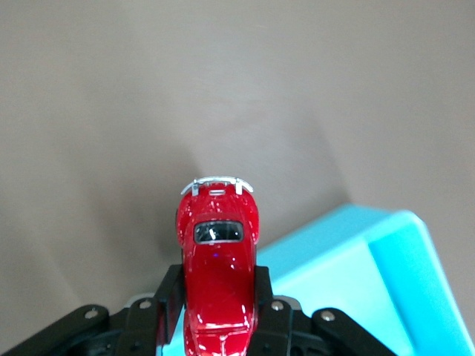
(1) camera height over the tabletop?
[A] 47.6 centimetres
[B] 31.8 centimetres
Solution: [B]
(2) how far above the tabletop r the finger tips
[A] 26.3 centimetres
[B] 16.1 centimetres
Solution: [B]
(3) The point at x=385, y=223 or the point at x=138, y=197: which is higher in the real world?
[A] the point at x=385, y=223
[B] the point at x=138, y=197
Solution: [A]
